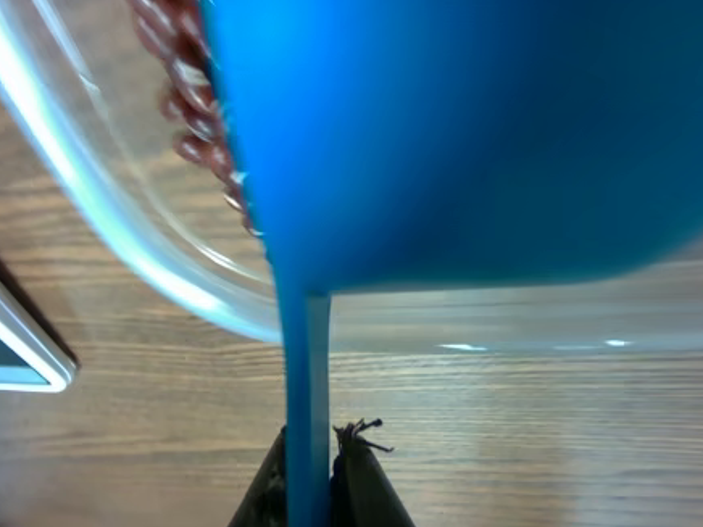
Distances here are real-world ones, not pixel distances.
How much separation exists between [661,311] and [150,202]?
5.98 inches

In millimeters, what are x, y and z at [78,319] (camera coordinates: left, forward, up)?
(132, 247, -27)

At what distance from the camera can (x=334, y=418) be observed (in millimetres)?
244

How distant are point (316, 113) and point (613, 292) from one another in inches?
4.27

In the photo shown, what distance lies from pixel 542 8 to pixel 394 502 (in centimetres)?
9.3

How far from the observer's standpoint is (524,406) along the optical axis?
0.207 m

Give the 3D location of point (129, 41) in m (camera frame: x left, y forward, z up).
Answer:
(0.065, 0.150, 0.065)

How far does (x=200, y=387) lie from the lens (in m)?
0.255

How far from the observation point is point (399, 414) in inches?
9.06

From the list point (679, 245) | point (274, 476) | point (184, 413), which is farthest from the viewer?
point (184, 413)

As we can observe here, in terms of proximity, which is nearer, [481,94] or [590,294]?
[481,94]

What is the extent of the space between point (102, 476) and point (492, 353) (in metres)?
0.298

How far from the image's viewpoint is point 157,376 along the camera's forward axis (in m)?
0.259

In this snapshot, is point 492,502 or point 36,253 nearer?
point 36,253

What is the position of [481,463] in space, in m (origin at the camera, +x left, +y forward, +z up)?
(-0.059, 0.237, -0.091)

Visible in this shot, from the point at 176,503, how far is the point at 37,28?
34.4cm

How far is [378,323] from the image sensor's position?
0.194 meters

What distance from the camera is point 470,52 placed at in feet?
0.344

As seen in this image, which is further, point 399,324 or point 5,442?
point 5,442

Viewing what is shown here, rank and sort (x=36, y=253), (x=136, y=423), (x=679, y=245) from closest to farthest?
(x=679, y=245) < (x=36, y=253) < (x=136, y=423)

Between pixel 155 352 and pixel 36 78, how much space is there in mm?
185

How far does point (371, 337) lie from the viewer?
0.662 ft

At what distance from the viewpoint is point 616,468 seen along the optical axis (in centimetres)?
21.5
